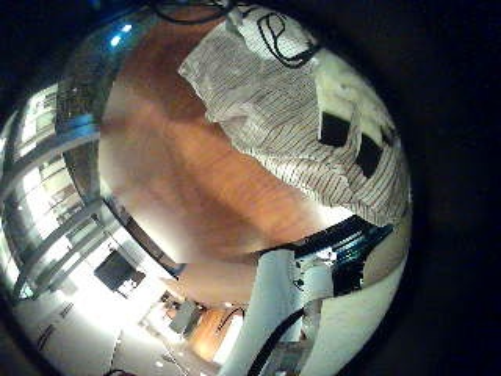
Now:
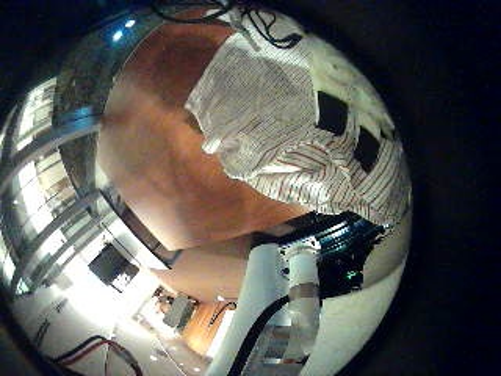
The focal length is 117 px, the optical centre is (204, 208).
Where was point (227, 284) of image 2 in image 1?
[236, 291]
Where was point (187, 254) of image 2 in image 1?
[193, 264]
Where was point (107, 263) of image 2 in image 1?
[113, 270]
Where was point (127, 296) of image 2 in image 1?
[133, 302]
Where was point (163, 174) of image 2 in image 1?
[167, 185]
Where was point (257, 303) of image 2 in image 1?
[266, 312]
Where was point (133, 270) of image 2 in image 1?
[139, 276]
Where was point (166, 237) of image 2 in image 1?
[171, 249]
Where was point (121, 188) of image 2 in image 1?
[123, 198]
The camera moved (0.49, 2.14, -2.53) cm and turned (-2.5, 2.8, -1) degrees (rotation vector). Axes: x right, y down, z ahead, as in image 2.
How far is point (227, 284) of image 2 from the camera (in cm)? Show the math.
In image 1: (236, 291)
Lens distortion: too large to triangulate
Depth by eye ≈ 227.3 cm
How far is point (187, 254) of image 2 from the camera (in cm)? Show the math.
In image 1: (193, 264)
Lens distortion: small
Without the rotation = (193, 264) rotated by (2.5, -2.8, 1) degrees = (187, 258)
Parallax in y = 258 − 254 = 4 px, too small to triangulate
Depth by eye ≈ 217.8 cm
